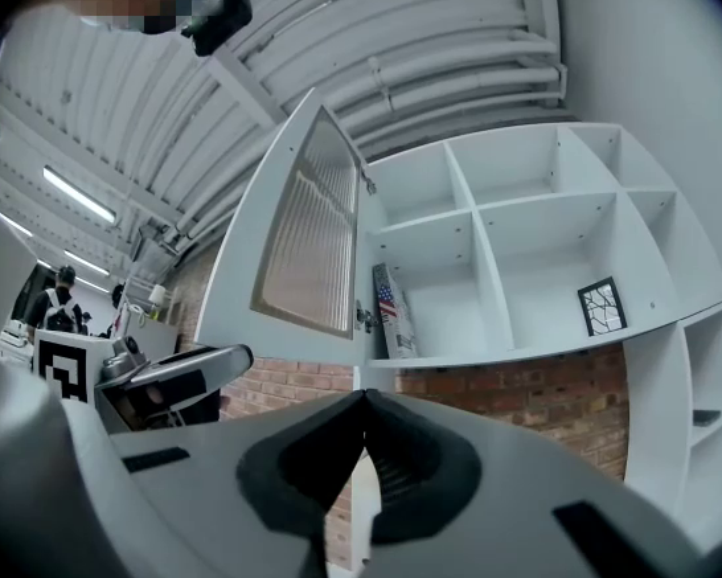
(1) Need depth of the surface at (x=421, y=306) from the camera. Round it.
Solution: 60 cm
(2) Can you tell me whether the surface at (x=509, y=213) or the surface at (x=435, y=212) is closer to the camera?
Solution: The surface at (x=509, y=213)
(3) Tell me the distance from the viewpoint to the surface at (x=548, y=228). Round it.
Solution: 40 cm
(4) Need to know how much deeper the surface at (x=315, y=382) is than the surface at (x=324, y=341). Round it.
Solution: 45 cm
